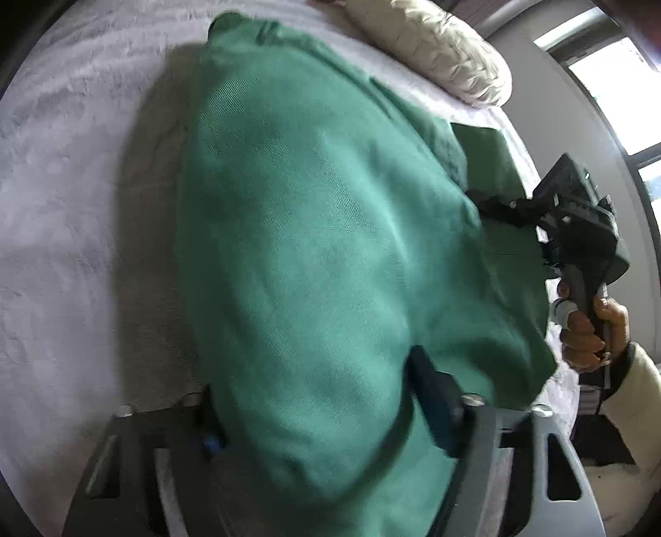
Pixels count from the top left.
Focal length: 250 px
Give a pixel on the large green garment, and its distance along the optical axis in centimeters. (314, 231), 8.5 cm
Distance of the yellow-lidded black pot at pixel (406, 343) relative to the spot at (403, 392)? Not visible
